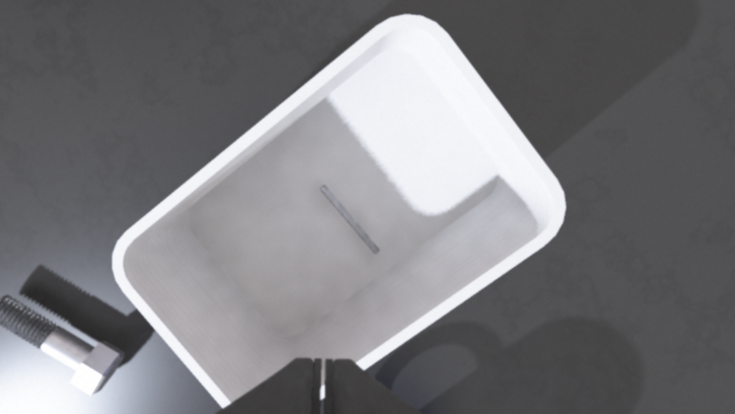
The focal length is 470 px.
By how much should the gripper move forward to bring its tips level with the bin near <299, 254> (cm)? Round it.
Roughly 14 centimetres ahead of the tips.
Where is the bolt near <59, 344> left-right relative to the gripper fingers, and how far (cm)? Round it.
My estimate is 15 centimetres left.
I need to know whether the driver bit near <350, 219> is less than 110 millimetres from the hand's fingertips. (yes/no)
no
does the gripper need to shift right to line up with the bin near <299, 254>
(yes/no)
no
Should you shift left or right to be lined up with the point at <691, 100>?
Easy: right.
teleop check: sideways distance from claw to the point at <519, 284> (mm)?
Best guess: 109 millimetres right.
